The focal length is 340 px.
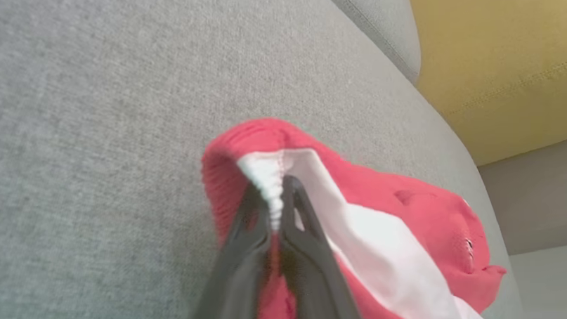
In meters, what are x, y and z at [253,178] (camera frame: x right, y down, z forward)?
(-0.008, 0.005, 0.092)

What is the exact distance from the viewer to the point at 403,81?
0.43 metres

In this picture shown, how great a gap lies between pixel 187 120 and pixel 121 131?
28mm

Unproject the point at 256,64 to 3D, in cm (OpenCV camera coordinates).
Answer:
(-1.4, -5.1, 18.3)

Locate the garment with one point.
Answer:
(385,256)

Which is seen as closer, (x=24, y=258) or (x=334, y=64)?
(x=24, y=258)

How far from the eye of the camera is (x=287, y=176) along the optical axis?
3.99 inches

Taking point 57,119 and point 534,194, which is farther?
point 534,194

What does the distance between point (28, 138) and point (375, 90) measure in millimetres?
274

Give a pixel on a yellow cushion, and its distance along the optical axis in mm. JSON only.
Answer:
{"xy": [511, 10], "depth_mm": 665}

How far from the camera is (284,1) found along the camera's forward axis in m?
0.24

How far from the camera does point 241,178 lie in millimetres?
103

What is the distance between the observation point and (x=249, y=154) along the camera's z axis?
94 millimetres

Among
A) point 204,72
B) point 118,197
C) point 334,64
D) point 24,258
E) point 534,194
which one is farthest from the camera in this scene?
point 534,194

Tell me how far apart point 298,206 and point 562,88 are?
0.77m

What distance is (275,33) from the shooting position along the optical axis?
0.687 ft

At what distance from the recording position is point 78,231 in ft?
0.31

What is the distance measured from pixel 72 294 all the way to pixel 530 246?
1.11m

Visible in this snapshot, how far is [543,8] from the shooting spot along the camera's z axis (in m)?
0.63
